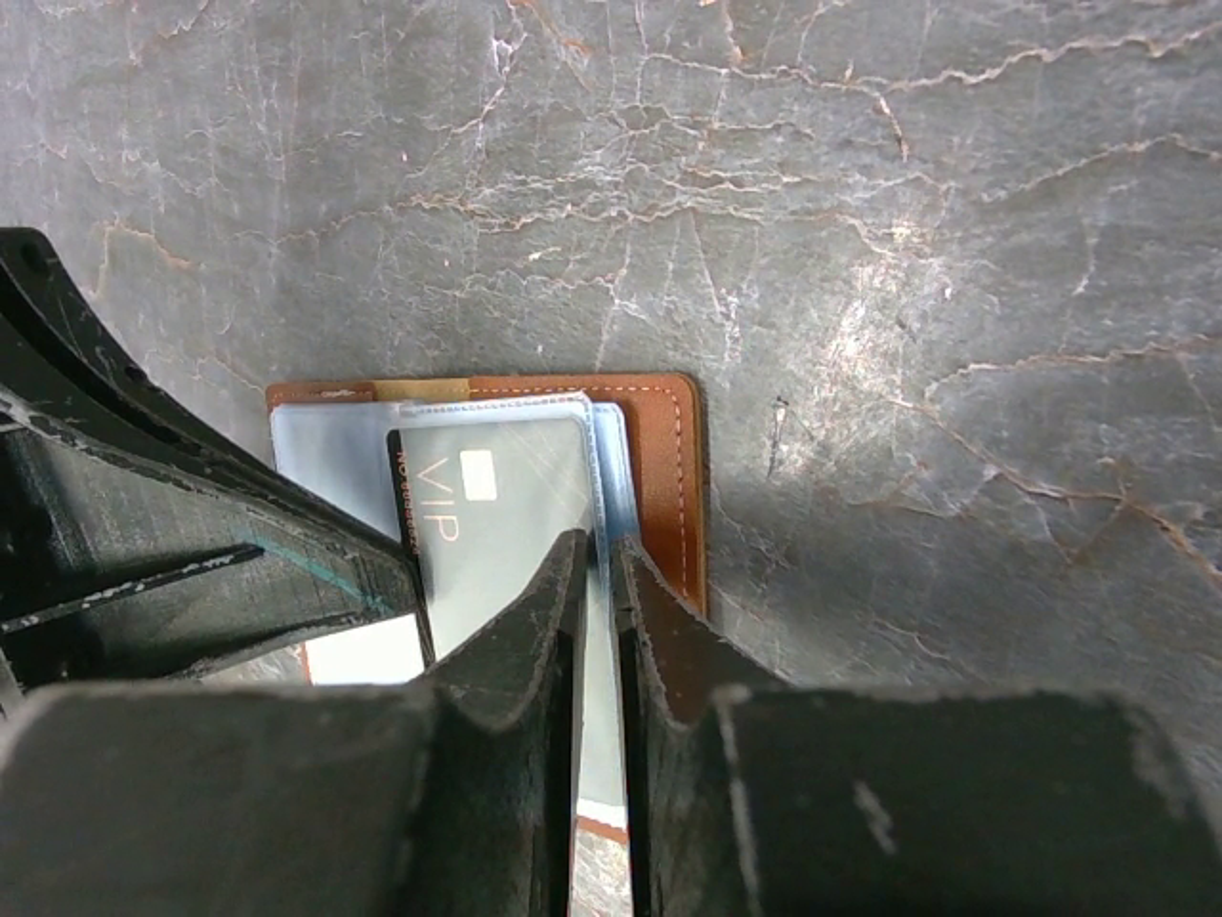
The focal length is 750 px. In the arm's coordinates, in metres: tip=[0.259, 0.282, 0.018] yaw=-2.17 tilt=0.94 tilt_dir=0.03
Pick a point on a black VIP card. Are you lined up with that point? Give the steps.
Black VIP card: at (489, 491)
Going straight down, the gripper lands at: (628, 538)
Error right in the image ≈ -0.033 m
Error up in the image ≈ 0.007 m
Image right, in the arm's axes = (cos(yaw), sin(yaw)) = (cos(-2.17), sin(-2.17)) = (-0.564, -0.826)
Image up, in the arm's axes = (-sin(yaw), cos(yaw)) = (0.826, -0.564)
Move = error right * image right + error up * image up = -0.033 * (-0.564, -0.826) + 0.007 * (0.826, -0.564) = (0.024, 0.023) m
New position = tip + move = (0.259, 0.282) + (0.024, 0.023) = (0.283, 0.305) m
Length of the move = sqrt(0.024^2 + 0.023^2) = 0.033 m
Lined up (within 0.02 m)? 0.033 >= 0.02, so no
